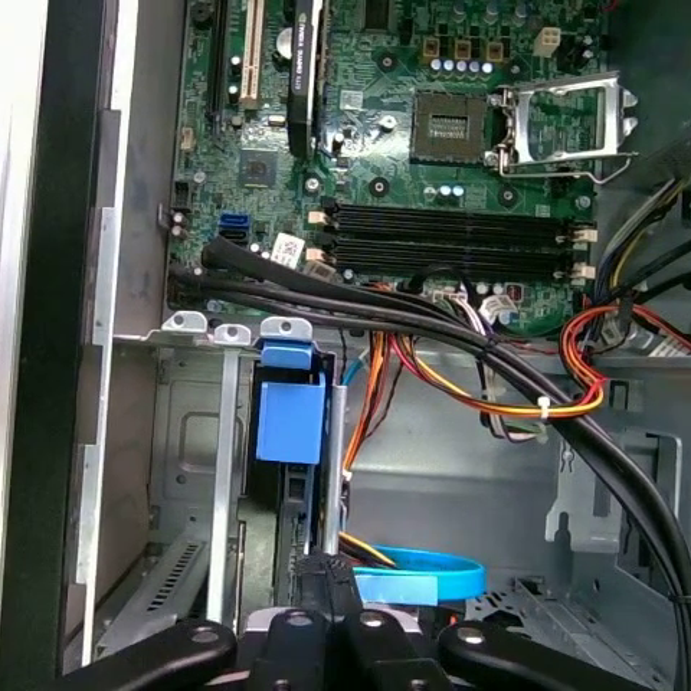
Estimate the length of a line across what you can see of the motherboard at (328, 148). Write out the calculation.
True size ≈ 23.9 cm
Endpoints: (179, 136), (591, 169)
Size in the image = √((591 - 179)² + (169 - 136)²) = 413 px
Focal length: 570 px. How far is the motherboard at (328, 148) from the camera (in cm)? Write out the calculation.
Distance = focal length · true size / size in the image = 570 · 23.9 / 413 = 33.0 cm
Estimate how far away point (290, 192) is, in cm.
33.4
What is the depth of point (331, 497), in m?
0.199
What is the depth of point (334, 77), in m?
0.336
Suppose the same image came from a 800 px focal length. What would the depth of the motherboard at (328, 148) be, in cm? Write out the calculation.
Distance = focal length · true size / size in the image = 800 · 23.9 / 413 = 46.3 cm
